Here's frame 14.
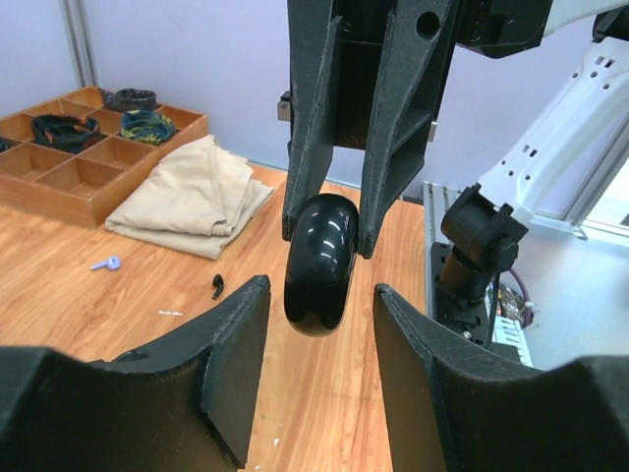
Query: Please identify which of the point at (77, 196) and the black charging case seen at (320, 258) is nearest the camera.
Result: The black charging case seen at (320, 258).
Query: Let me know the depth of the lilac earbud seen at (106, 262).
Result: 46.9 centimetres.
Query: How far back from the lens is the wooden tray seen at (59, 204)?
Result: 50.7 centimetres.
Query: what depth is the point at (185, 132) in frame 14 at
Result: 68.8 centimetres.
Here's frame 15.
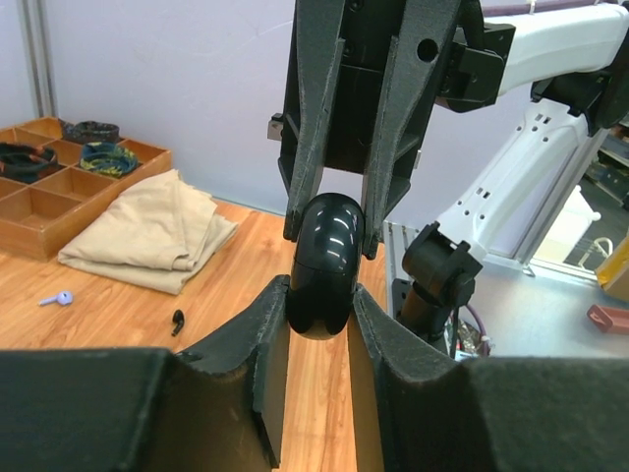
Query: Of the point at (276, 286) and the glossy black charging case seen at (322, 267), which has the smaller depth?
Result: The glossy black charging case seen at (322, 267).
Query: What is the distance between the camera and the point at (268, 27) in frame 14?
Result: 67.3 centimetres.
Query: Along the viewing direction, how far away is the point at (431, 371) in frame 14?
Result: 6.7 centimetres.
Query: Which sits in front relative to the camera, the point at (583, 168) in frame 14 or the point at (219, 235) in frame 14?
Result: The point at (219, 235) in frame 14.
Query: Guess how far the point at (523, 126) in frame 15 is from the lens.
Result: 44.2 centimetres.
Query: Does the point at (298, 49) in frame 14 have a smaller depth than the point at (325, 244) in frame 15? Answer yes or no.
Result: No.
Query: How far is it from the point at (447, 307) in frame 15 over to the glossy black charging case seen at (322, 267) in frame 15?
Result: 41.3 centimetres.
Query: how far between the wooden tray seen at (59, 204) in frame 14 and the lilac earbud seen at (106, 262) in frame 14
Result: 12.0 centimetres.
